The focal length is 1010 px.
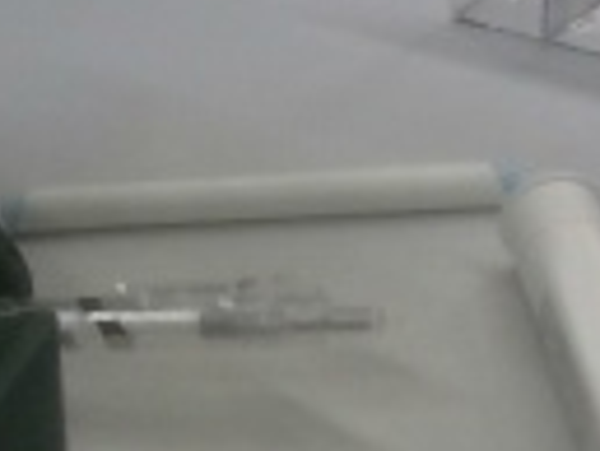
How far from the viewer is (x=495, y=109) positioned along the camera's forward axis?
0.331 metres

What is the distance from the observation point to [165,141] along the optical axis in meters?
0.335

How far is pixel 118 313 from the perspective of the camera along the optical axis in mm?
230

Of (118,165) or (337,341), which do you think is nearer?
(337,341)

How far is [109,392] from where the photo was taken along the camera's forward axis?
23.7cm

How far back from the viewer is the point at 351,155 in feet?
1.037

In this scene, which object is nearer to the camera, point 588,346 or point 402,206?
point 588,346

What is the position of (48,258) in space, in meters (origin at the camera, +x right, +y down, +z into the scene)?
(-0.071, 0.010, 0.286)

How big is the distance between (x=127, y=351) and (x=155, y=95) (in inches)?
5.38

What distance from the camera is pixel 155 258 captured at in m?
0.281

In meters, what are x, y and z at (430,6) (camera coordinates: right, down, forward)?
(0.051, -0.084, 0.402)

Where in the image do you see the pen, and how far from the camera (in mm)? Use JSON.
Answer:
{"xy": [211, 313], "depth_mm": 230}

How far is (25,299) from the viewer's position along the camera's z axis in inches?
9.32

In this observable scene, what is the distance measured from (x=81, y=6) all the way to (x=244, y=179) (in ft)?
0.594

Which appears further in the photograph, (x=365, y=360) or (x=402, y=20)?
(x=402, y=20)

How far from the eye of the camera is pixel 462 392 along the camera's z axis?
0.227m

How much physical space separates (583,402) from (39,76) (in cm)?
25.8

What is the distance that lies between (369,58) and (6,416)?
304mm
